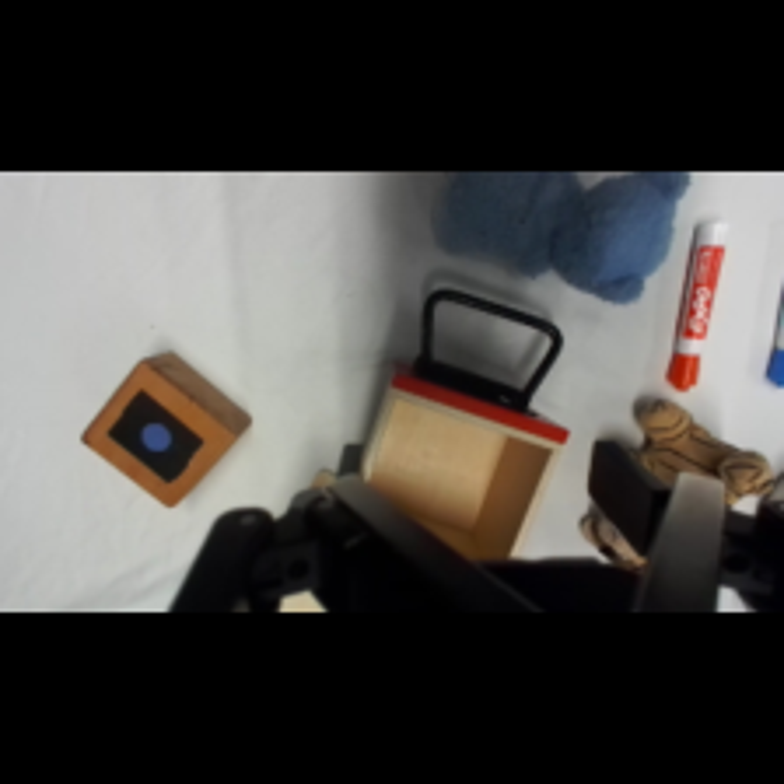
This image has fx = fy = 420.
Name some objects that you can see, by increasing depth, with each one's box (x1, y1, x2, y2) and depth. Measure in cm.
blue plush toy: [434, 172, 690, 304]; 24.1 cm
red dry erase marker: [668, 224, 728, 392]; 31.4 cm
orange wooden block: [84, 354, 252, 508]; 32.5 cm
brown striped plush toy: [581, 399, 774, 570]; 33.0 cm
wooden drawer box: [364, 290, 567, 560]; 34.4 cm

